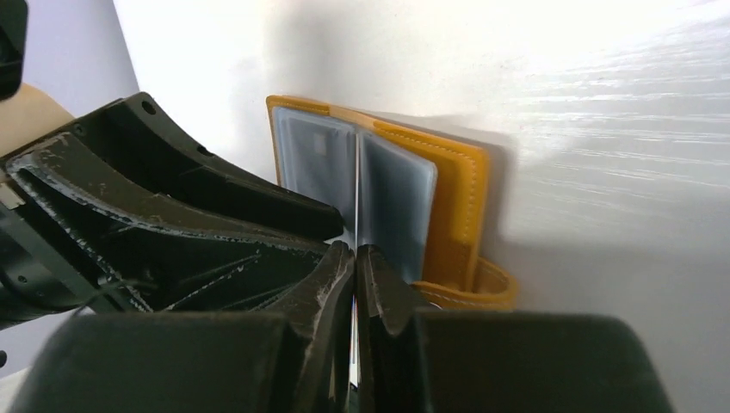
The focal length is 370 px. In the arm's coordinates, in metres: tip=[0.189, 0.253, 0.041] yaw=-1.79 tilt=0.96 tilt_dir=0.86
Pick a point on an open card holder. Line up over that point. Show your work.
Open card holder: at (460, 206)
Going straight down, the gripper lands at: (397, 232)
Gap right in the image ~ 0.027 m
Gap up in the image ~ 0.022 m
Image right, in the arm's axes = (cos(yaw), sin(yaw)) = (cos(-1.79), sin(-1.79)) = (-0.217, -0.976)
Image up, in the arm's axes = (-sin(yaw), cos(yaw)) = (0.976, -0.217)
Move = gap right * image right + gap up * image up = 0.027 * (-0.217, -0.976) + 0.022 * (0.976, -0.217) = (0.016, -0.031) m
Target = tip + move = (0.189, 0.253) + (0.016, -0.031) = (0.205, 0.222) m
Length of the move = sqrt(0.016**2 + (-0.031)**2) = 0.035 m
Lined up before the move (within 0.02 m)? 0.035 >= 0.02, so no
